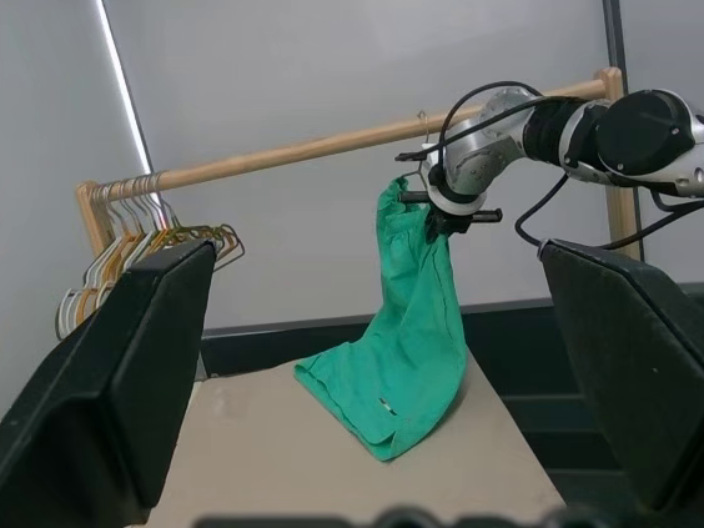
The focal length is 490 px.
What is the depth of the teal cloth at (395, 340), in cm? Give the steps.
Actual size ≈ 25.0 cm
Edge pixels: (351, 430), (446, 237)
Size in the image = √((446 - 351)² + (430 - 237)²) = 215 px
Depth = focal length × actual size / size in the image = 490 × 25.0 / 215 = 57.0 cm
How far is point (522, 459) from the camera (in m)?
0.43
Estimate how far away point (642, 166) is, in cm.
35.1
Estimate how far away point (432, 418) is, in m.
0.50
